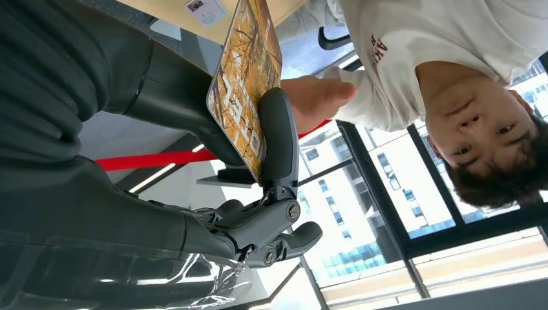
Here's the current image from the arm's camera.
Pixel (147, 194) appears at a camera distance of 332 cm.
